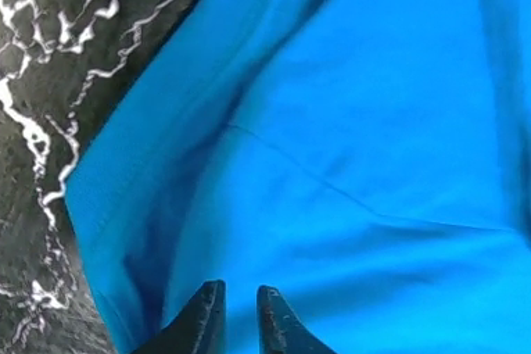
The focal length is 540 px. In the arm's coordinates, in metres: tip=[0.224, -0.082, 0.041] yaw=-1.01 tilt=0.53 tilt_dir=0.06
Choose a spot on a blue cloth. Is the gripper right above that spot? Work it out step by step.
Blue cloth: at (409, 120)
Spot straight below the gripper: (223, 270)
Gap right in the picture ≈ 0.061 m
Gap up in the picture ≈ 0.043 m
Picture right, in the arm's axes = (cos(yaw), sin(yaw)) = (cos(-1.01), sin(-1.01)) = (0.532, -0.847)
Picture up, in the arm's axes = (-sin(yaw), cos(yaw)) = (0.847, 0.532)
Move = gap right × picture right + gap up × picture up = 0.061 × (0.532, -0.847) + 0.043 × (0.847, 0.532) = (0.069, -0.029) m
Goal = tip + move = (0.224, -0.082) + (0.069, -0.029) = (0.293, -0.111) m
Length of the move = √(0.069² + (-0.029)²) = 0.075 m
Lined up (within 0.02 m)? 0.075 ≥ 0.02, so no
